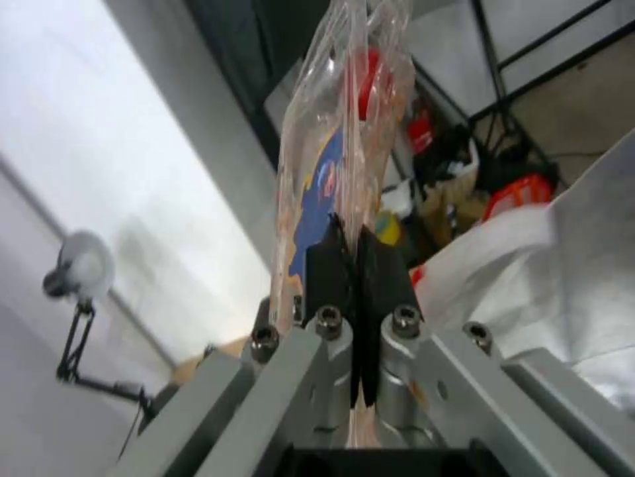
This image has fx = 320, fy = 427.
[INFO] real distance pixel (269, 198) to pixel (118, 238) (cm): 43.3
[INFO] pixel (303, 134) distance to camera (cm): 16.3
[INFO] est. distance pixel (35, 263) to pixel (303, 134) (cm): 118.6
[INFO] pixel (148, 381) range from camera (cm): 115.8
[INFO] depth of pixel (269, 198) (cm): 89.8
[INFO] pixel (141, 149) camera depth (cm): 73.5
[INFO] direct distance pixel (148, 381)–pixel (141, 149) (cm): 71.9
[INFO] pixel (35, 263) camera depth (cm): 97.6
